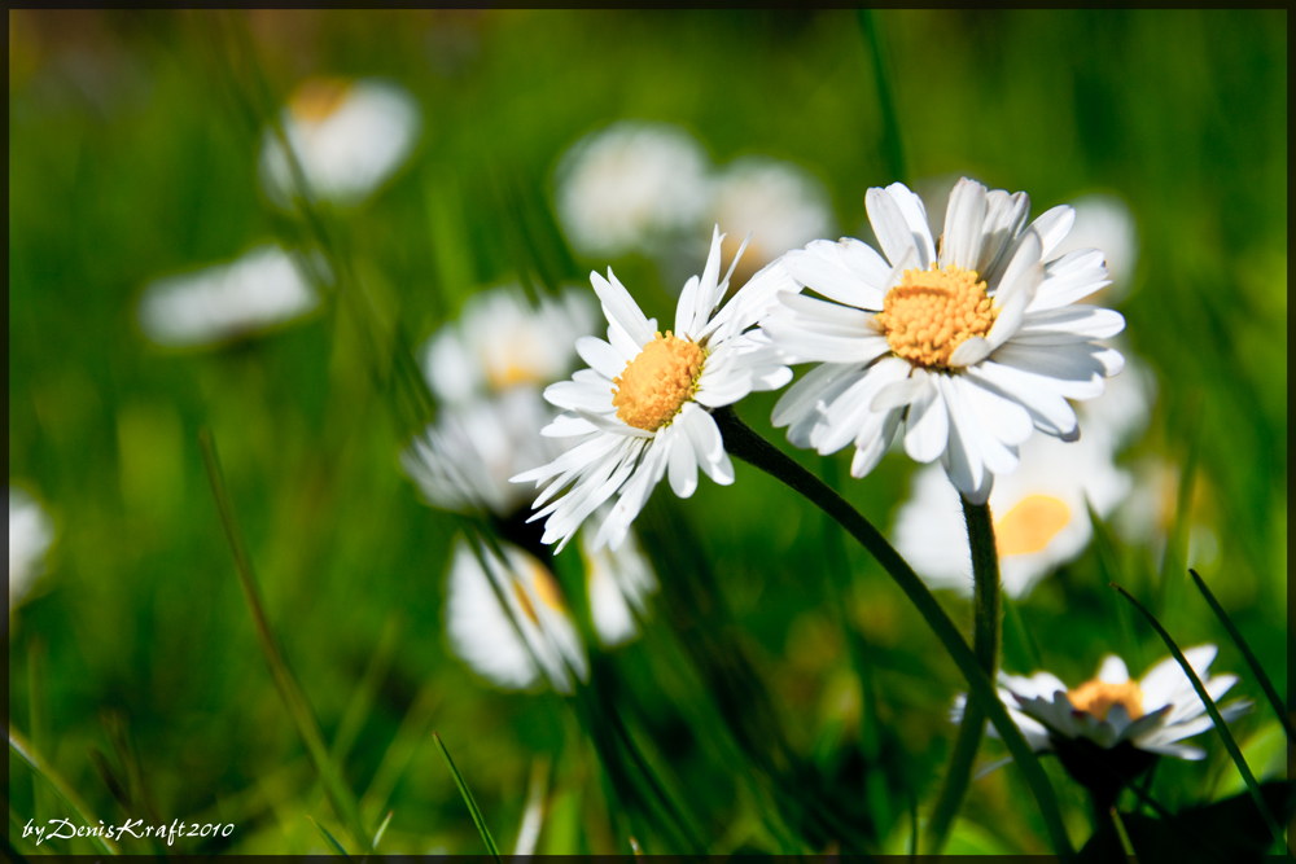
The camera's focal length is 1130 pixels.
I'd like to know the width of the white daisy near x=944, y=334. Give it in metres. 0.022 m
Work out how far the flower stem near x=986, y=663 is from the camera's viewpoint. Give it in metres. 0.086 m
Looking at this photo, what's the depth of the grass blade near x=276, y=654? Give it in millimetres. 103 mm
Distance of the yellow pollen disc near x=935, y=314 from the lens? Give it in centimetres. 7.7 cm
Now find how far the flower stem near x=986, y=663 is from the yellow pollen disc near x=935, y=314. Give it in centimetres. 2.8 cm
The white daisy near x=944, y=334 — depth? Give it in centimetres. 7.6 cm
